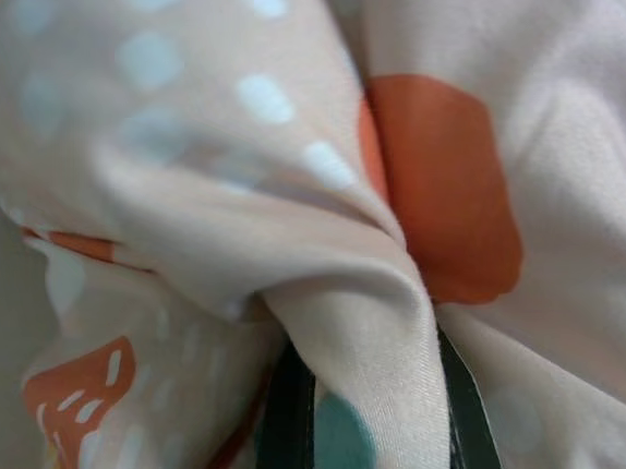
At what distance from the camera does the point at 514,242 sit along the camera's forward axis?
0.072 meters

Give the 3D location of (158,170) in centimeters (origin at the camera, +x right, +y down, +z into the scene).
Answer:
(-2.1, -0.9, 6.1)

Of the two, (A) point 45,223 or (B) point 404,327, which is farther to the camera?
(A) point 45,223

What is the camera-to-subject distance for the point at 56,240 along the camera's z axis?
0.303 feet

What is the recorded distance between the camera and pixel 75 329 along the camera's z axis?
0.093m

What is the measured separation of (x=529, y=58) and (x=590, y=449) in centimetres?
6.1

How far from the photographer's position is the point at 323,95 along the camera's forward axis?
0.206 ft

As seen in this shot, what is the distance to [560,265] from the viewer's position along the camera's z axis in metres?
0.071

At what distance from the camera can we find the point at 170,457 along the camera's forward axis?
0.074 meters

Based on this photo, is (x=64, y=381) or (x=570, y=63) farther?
(x=64, y=381)

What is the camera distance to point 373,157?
0.220ft

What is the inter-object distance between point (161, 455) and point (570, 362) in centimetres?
7.1

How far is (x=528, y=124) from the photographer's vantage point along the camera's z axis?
0.207ft

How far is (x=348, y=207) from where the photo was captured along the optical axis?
63mm

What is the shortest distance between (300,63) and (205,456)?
65 mm

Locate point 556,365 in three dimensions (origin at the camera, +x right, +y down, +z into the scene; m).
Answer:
(0.041, 0.022, 0.073)

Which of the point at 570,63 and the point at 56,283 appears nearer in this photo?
the point at 570,63

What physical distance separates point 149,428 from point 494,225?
0.221ft

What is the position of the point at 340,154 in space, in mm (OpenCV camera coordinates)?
(4, -11, 61)

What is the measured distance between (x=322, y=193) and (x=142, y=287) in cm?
4.2
